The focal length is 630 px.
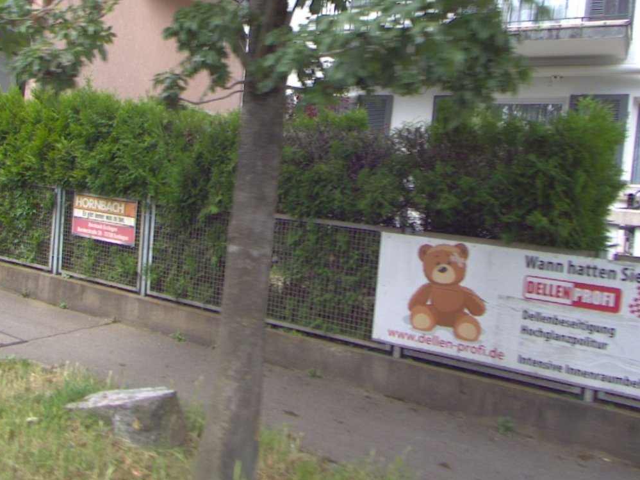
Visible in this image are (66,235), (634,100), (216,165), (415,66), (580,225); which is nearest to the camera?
(415,66)

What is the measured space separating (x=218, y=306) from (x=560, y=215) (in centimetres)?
347

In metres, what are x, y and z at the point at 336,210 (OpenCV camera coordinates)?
(0.14, -0.26, 5.80)

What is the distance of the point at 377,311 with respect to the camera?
576 cm

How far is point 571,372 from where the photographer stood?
4.86 metres

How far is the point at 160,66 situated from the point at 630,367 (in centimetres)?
1584

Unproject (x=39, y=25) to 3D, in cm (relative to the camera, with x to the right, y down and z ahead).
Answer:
(-98, -72, 210)

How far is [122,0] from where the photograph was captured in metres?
2.18

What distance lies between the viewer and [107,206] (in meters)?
6.85

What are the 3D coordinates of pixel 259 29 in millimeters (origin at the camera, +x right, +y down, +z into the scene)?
(-274, -905, 2781)

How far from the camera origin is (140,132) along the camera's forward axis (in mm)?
6617

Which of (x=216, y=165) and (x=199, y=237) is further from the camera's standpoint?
(x=199, y=237)

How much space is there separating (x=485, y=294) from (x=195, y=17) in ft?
11.6

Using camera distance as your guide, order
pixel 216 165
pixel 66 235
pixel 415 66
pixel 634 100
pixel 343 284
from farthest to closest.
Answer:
pixel 634 100 > pixel 66 235 > pixel 216 165 > pixel 343 284 > pixel 415 66

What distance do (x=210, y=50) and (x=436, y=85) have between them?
93 cm

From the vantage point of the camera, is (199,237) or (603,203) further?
(199,237)

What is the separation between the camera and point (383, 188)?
17.2 feet

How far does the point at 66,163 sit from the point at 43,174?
0.42 meters

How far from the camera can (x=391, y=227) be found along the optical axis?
240 inches

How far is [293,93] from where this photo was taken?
2444 millimetres

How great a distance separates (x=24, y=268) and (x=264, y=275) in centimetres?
585

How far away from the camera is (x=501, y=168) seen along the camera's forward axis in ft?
16.8

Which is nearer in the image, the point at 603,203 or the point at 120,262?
the point at 603,203
